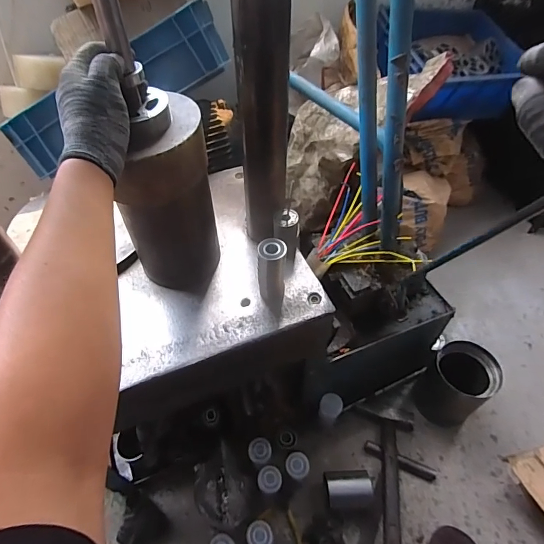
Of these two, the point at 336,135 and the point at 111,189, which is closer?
the point at 111,189

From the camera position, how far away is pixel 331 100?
2.351 feet

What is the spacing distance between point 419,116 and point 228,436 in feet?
3.05

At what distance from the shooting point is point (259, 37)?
0.42 metres

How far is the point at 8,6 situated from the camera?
709 millimetres

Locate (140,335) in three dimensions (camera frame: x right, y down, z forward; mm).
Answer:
(-194, 93, 560)

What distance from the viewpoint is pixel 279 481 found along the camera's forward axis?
0.74 m

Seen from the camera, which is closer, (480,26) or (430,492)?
(430,492)

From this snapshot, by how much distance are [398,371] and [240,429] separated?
381 mm

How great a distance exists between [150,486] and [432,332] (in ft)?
2.24

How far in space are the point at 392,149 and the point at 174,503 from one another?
0.78 metres

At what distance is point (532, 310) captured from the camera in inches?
44.28

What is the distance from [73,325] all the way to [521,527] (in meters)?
0.93

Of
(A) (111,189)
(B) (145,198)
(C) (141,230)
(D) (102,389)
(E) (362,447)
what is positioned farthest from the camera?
(E) (362,447)

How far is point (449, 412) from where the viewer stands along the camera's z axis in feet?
2.99

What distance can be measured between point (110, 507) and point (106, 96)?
810mm

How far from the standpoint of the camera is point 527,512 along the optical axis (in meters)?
0.83

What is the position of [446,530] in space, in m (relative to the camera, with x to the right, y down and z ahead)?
(0.319, 0.481, 0.791)

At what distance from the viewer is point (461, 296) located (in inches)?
44.62

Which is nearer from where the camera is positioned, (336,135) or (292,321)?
(292,321)

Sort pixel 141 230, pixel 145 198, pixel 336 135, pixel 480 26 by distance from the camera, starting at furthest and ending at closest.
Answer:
pixel 480 26 → pixel 336 135 → pixel 141 230 → pixel 145 198

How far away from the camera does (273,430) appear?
2.911 feet

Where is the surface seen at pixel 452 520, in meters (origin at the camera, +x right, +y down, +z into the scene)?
(0.340, 0.476, 0.816)
